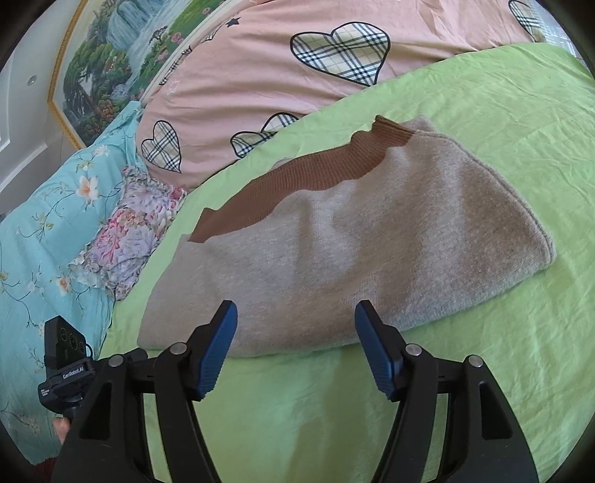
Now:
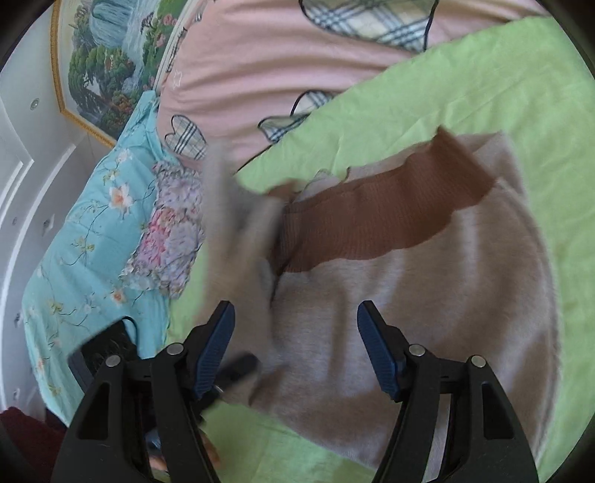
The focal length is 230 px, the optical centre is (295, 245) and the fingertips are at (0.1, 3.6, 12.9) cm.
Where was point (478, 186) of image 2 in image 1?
[404, 137]
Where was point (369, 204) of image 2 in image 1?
[324, 162]
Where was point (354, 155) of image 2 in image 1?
[312, 150]
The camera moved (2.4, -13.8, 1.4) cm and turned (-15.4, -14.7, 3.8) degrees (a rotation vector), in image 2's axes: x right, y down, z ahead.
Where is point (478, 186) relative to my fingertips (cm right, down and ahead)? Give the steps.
Same point in image 1: (404, 137)
Lens distortion: too large to triangulate
Depth ~ 12.7 cm
Right of the camera ~ 13.7 cm
Down from the camera ~ -4.4 cm
From the fingertips = (right, down, depth) - fingertips = (13.7, -4.4, 12.7) - (0.1, 3.6, 12.9) = (13.6, -8.0, -0.2) cm
Is that point where the fingertips would close? no
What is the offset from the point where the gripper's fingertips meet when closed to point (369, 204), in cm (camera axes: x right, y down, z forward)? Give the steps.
Same point in image 1: (324, 162)
Lens distortion: small
With the camera's turn undone = (324, 162) rotated by (15.4, 14.7, -3.8) degrees = (388, 68)
Parallax in y = 68 - 204 = -136 px
Pixels from centre = 68 - 245 = -177 px
Depth = (focal length * move down - pixels from centre * move ahead) / parallax = (230 * (-13.8) - (-177) * 1.4) / (-136) = (-3174 - (-247.8)) / (-136) = -2926.2 / (-136) = 21.5 cm
Right of the camera ~ 7.2 cm
Down from the camera ~ -4.1 cm
From the fingertips = (right, down, depth) - fingertips = (7.2, -4.1, 21.5) - (0.1, 3.6, 12.9) = (7.1, -7.7, 8.6) cm
Is that point where the fingertips would close? no
